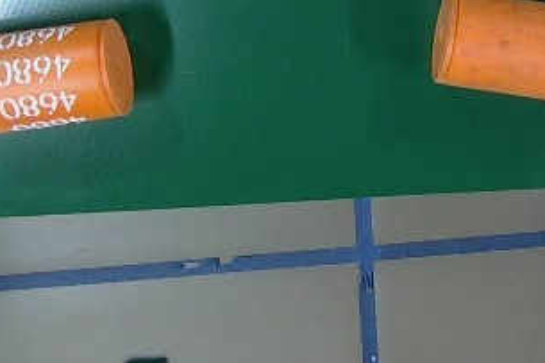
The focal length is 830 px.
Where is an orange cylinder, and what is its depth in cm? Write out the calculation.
Location: (68, 72)
Endpoints: (23, 30), (37, 127)
Size in the image = √((37 − 23)² + (127 − 30)²) = 98 px
True size ≈ 4.6 cm
Distance = focal length × true size / size in the image = 830 × 4.6 / 98 = 39.0 cm
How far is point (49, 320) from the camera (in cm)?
50.3
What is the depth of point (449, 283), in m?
0.509
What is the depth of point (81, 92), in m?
0.380
